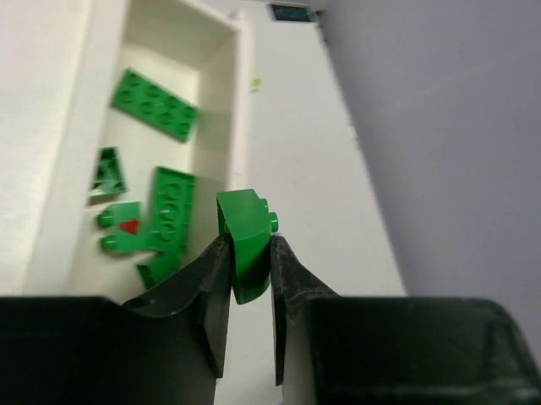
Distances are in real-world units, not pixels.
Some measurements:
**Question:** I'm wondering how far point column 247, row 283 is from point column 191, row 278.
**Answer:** About 4.9 cm.

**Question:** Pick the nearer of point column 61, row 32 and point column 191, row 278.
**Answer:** Point column 191, row 278.

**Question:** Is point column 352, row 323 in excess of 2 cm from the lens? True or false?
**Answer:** True.

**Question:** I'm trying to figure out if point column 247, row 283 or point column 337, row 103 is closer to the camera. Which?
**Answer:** Point column 247, row 283.

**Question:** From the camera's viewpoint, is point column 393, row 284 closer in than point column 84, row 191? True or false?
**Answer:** False.

